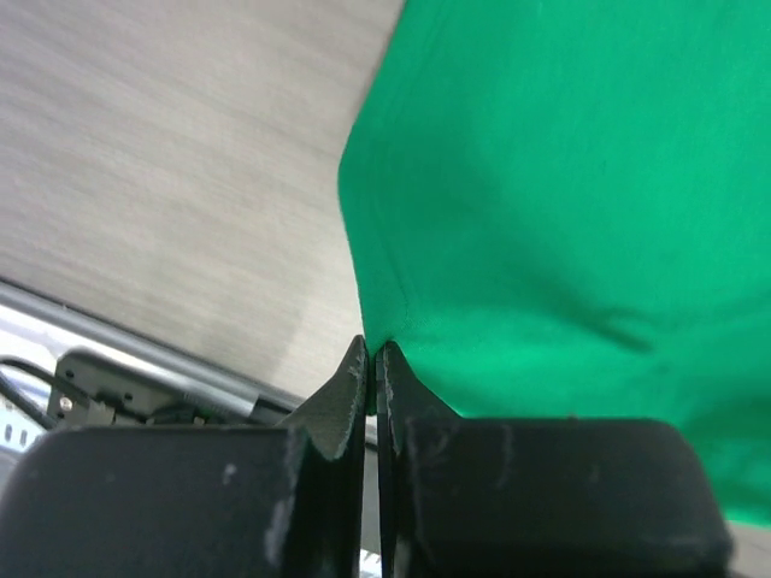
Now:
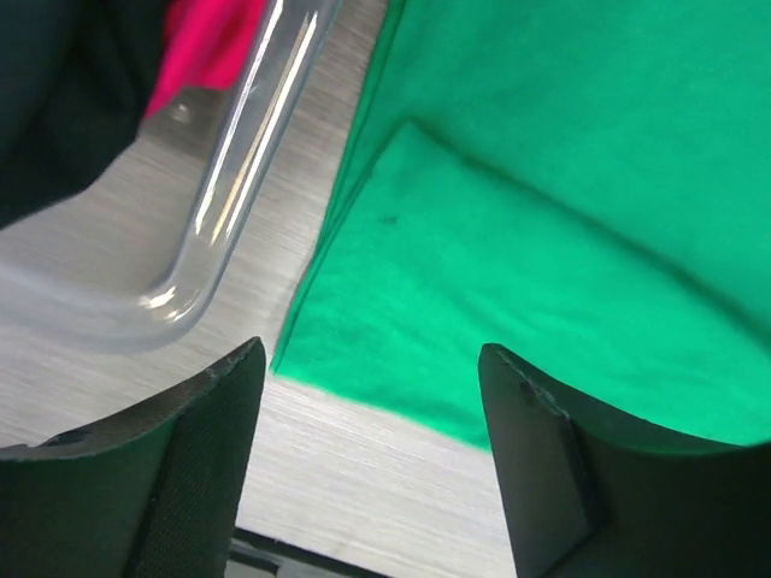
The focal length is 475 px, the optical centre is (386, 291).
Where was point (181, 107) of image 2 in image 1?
out of view
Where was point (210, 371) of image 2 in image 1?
on the gripper
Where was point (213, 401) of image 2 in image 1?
on the gripper
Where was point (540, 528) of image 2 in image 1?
on the gripper
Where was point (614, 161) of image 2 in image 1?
out of view
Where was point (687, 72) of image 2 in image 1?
out of view
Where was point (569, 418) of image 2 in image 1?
on the gripper
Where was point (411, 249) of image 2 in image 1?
out of view
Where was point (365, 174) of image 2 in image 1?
out of view
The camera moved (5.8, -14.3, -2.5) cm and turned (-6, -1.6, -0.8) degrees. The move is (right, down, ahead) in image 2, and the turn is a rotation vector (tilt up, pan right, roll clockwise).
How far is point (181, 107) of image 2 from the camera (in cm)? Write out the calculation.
Same point in image 1: out of view, so can't triangulate
Estimated depth ≈ 19.4 cm
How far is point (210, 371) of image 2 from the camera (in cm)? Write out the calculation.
Same point in image 1: it moves with the camera, so can't triangulate
Estimated depth ≈ 11.3 cm
